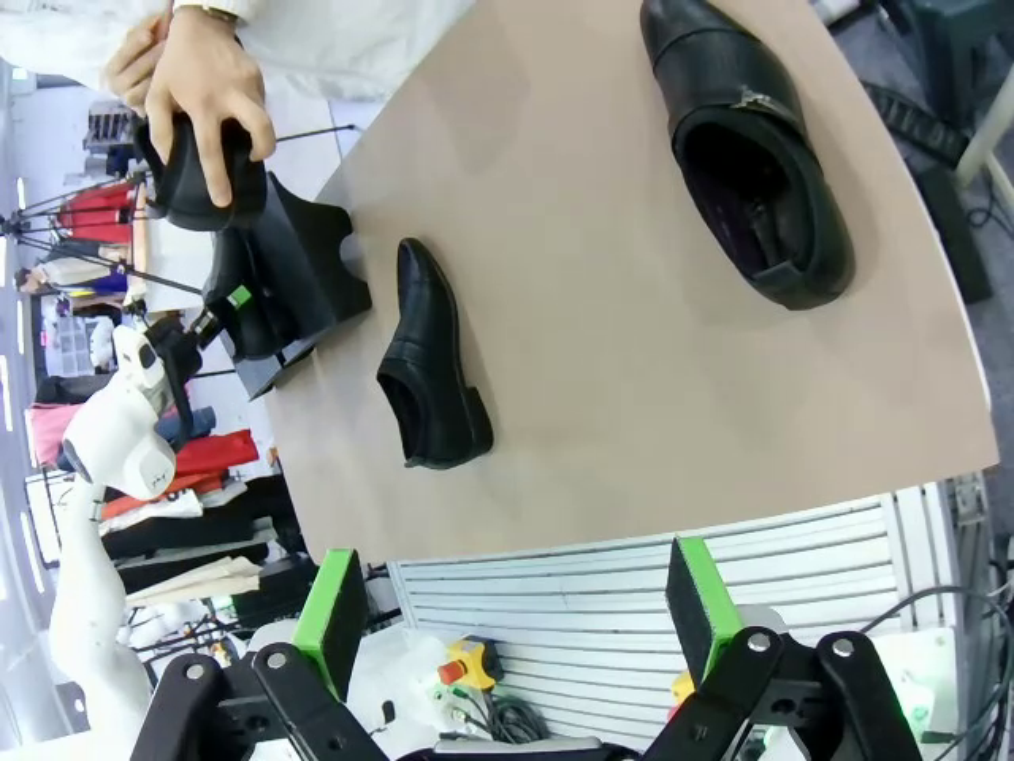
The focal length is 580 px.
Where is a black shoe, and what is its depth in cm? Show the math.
Pixel: (441, 416)
Edges: (380, 367), (458, 344)
Size in the image = sqrt((458 - 380)^2 + (367 - 344)^2) = 81 px
Real size ≈ 9.1 cm
Depth = focal length * real size / size in the image = 580 * 9.1 / 81 = 65.2 cm
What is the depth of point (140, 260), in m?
2.781
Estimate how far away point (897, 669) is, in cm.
42.9
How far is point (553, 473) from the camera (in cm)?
58.7
